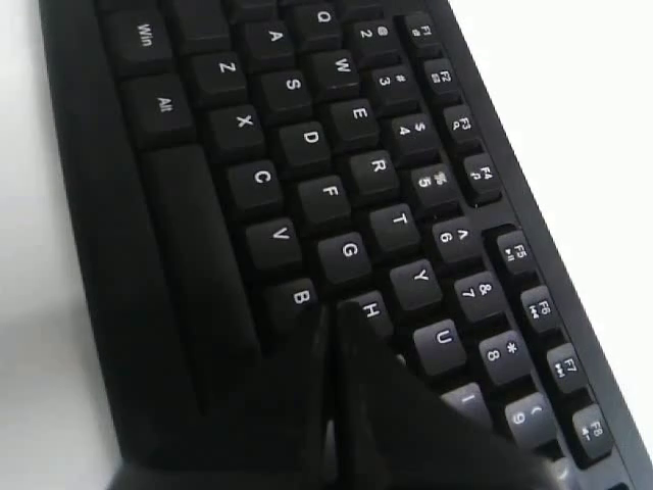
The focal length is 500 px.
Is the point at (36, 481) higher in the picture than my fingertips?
No.
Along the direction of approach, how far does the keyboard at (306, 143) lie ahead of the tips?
57 mm along the approach axis.
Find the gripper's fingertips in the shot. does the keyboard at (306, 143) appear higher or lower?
In the shot, the keyboard at (306, 143) appears higher than the gripper's fingertips.
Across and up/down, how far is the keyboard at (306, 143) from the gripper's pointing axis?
Shift 7 mm to the left and 42 mm up.
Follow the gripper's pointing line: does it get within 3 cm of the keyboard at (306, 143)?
No.
